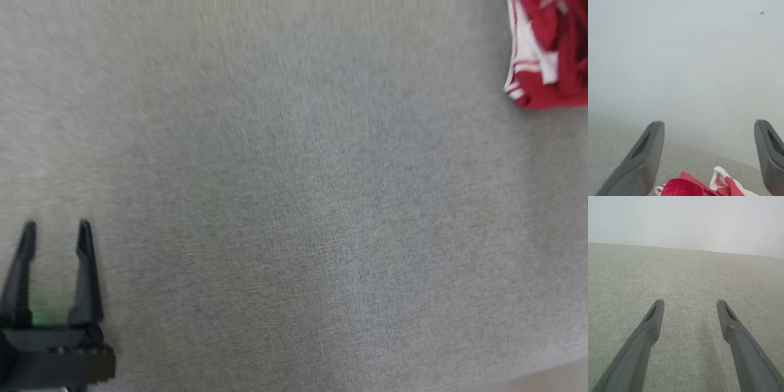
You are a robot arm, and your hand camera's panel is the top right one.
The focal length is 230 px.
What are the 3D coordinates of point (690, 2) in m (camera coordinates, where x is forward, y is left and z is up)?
(0.389, -0.009, 0.156)

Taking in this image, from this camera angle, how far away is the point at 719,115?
47.6 cm

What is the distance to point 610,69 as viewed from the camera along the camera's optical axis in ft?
1.505

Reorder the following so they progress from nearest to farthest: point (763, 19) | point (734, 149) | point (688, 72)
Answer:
1. point (763, 19)
2. point (688, 72)
3. point (734, 149)

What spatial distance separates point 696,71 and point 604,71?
177 millimetres

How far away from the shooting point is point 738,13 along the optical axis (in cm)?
38.6

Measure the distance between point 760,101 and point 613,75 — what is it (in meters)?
0.296

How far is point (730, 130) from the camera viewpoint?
19.31 inches

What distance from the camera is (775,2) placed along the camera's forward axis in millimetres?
370

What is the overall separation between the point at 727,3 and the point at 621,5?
0.576ft

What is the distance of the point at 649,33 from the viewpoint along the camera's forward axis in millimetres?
420

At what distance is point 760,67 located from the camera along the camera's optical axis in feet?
1.380

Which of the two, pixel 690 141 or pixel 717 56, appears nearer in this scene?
pixel 717 56

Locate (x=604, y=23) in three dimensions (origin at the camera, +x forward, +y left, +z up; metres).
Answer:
(0.422, 0.138, 0.127)

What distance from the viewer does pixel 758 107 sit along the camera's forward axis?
459 millimetres

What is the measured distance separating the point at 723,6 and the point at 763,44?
94 mm

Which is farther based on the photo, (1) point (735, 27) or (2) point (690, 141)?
(2) point (690, 141)

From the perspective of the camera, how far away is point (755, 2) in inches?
14.75

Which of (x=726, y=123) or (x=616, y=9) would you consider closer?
(x=616, y=9)

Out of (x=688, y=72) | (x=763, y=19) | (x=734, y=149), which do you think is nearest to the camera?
(x=763, y=19)

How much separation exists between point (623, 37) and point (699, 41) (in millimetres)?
136

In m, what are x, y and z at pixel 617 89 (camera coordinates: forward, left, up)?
(0.477, 0.135, 0.015)

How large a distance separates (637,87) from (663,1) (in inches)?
6.62
